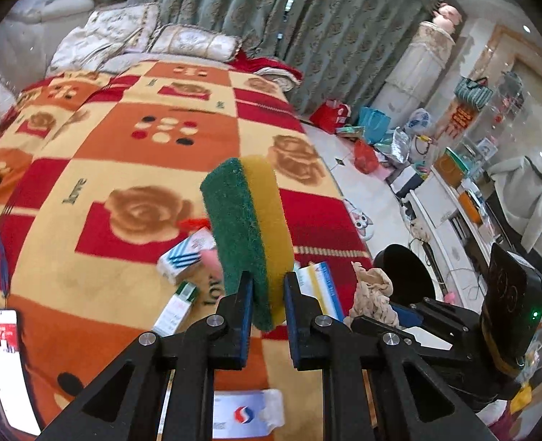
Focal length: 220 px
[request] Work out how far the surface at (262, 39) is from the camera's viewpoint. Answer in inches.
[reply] About 53.5 inches
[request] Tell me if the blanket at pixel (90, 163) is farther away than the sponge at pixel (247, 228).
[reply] Yes
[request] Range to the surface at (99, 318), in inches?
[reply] About 6.7 inches
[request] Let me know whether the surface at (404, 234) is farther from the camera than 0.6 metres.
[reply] Yes
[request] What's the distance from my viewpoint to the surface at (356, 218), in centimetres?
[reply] About 101.2 centimetres
